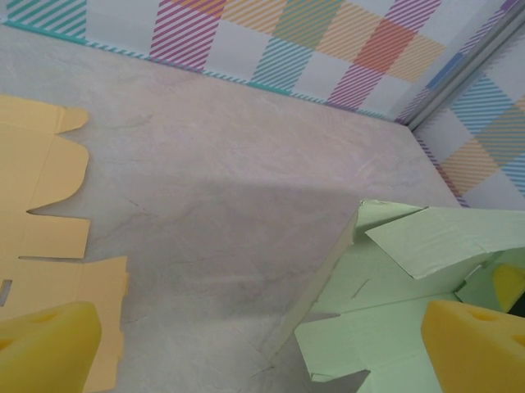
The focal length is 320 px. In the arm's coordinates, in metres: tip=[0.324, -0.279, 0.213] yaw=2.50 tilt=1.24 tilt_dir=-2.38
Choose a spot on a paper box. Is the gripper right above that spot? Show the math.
Paper box: at (402, 257)
Spot straight below the gripper: below the picture
Offset right in the picture: about 0.074 m
Offset up in the picture: about 0.041 m
Picture right, in the arm's axes = (cos(yaw), sin(yaw)) = (cos(2.50), sin(2.50)) = (-0.801, 0.598)
Picture up, in the arm's axes = (-sin(yaw), cos(yaw)) = (-0.598, -0.801)
Move = offset right * picture right + offset up * picture up = 0.074 * (-0.801, 0.598) + 0.041 * (-0.598, -0.801) = (-0.084, 0.011) m
Target = tip + move = (0.324, -0.279) + (-0.084, 0.011) = (0.240, -0.268) m
Length of the move = sqrt((-0.084)^2 + 0.011^2) = 0.085 m
Lined up (within 0.02 m)? 0.085 >= 0.02, so no
